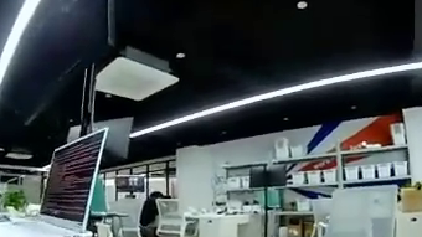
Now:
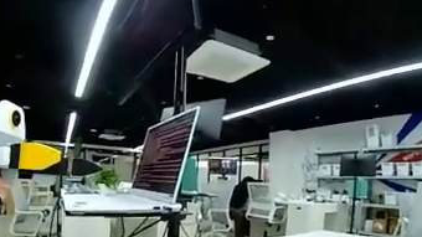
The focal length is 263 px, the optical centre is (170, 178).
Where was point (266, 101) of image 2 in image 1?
[173, 117]
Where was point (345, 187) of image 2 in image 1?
[256, 198]
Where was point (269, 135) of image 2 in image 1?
[176, 151]
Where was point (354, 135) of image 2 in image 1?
[262, 148]
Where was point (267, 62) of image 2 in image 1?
[176, 80]
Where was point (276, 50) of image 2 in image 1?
[185, 67]
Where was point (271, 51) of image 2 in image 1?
[180, 69]
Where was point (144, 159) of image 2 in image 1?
[50, 185]
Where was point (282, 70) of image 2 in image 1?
[191, 87]
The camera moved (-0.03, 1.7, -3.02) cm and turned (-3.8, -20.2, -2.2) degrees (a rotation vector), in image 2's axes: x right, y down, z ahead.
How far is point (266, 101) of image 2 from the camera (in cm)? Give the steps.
In image 1: (173, 117)
Lens distortion: too large to triangulate
Depth by eye ≈ 435.1 cm
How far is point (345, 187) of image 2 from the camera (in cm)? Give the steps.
In image 1: (256, 198)
Lens distortion: too large to triangulate
Depth by eye ≈ 434.0 cm
